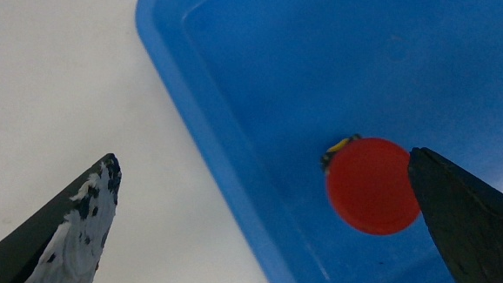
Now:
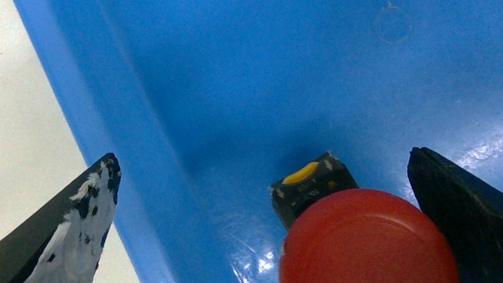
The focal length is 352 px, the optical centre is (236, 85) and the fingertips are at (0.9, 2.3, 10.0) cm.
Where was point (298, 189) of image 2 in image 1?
[337, 154]
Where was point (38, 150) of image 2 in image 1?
[158, 148]
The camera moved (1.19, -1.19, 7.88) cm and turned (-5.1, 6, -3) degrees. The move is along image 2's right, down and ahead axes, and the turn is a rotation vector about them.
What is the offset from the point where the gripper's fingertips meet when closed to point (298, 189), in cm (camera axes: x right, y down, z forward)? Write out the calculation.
Same point in image 1: (337, 154)
Lens distortion: small
Corrected for the turn = (337, 154) rotated by (5.1, -6, 3) degrees = (294, 125)
Shift in y = 125 − 189 = -64 px
Pixels from centre = 125 − 85 = 40 px
Depth = (focal length × move down − pixels from centre × move ahead) ÷ shift = (352 × (-1.19) − 40 × 7.88) ÷ (-64) = (-418.88 − 315.2) ÷ (-64) = -734.08 ÷ (-64) = 11.5 cm
Right of the camera = (x − centre x) × depth ÷ focal length = (298 − 236) × 11.5 ÷ 352 = 2.0 cm
Down from the camera = (y − centre y) × depth ÷ focal length = (189 − 85) × 11.5 ÷ 352 = 3.4 cm
Offset = (right, down, depth) − fingertips = (2.0, 3.4, 11.5) − (0.9, 2.3, 10.0) = (1.1, 1.1, 1.5) cm
Between the fingers? no
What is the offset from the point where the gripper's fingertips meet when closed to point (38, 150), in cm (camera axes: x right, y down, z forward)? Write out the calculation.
Same point in image 1: (158, 148)
Lens distortion: small
Corrected for the turn = (158, 148) rotated by (5.1, -6, 3) degrees = (117, 112)
Shift in x = 117 − 38 = 79 px
Pixels from centre = 117 − 236 = -119 px
Depth = (focal length × move right − pixels from centre × move ahead) ÷ shift = (352 × 1.19 − (-119) × 7.88) ÷ 79 = (418.88 − (-937.72)) ÷ 79 = 1356.6 ÷ 79 = 17.2 cm
Right of the camera = (x − centre x) × depth ÷ focal length = (38 − 236) × 17.2 ÷ 352 = -9.7 cm
Down from the camera = (y − centre y) × depth ÷ focal length = (150 − 85) × 17.2 ÷ 352 = 3.2 cm
Offset = (right, down, depth) − fingertips = (-9.7, 3.2, 17.2) − (0.9, 2.3, 10.0) = (-10.6, 0.9, 7.2) cm
Between the fingers? no
